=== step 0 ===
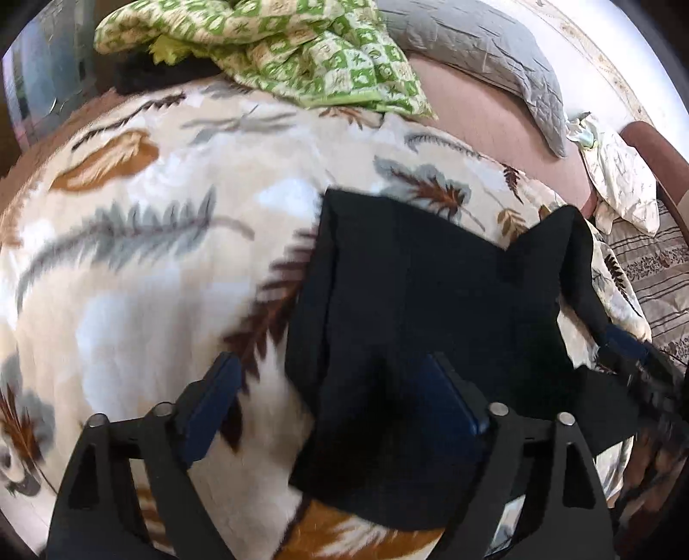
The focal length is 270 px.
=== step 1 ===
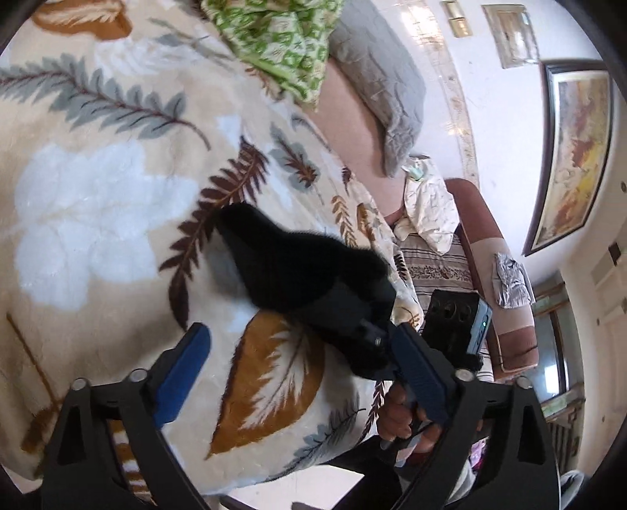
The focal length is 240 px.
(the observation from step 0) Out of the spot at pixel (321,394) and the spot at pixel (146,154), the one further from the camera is the spot at pixel (146,154).
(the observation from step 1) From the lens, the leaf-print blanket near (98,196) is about 0.090m away.
